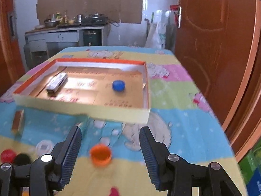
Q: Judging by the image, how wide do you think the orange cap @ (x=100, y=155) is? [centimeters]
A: 3.1 centimeters.
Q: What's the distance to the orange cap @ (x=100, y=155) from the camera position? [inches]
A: 7.5 inches.
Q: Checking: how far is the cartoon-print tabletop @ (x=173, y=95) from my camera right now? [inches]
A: 12.9 inches.
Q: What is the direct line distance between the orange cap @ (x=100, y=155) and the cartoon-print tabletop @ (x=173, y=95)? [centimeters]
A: 22.8 centimeters.
